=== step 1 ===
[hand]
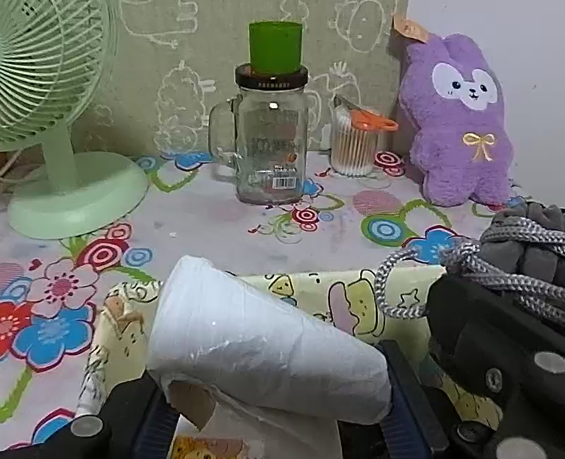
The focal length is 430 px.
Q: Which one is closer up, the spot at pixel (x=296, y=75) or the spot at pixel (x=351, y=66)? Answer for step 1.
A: spot at pixel (x=296, y=75)
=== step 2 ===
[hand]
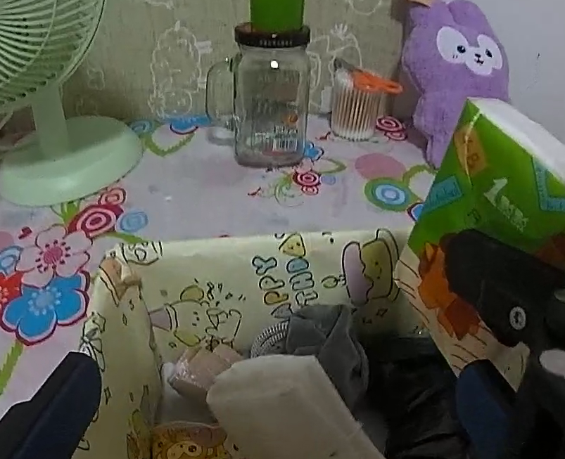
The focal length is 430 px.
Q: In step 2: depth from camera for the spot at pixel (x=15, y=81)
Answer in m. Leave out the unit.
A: 0.285
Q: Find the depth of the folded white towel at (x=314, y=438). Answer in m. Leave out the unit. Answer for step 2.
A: 0.143
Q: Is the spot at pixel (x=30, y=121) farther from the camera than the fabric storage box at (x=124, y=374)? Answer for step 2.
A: yep
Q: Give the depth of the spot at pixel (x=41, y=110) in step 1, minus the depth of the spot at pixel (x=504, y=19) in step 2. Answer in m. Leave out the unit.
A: -0.183
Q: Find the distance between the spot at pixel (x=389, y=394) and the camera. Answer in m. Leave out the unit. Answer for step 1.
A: 0.092
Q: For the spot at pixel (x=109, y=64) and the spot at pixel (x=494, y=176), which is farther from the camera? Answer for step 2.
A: spot at pixel (x=109, y=64)
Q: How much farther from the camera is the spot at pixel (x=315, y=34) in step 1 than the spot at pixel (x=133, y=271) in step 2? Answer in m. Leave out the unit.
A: 0.306
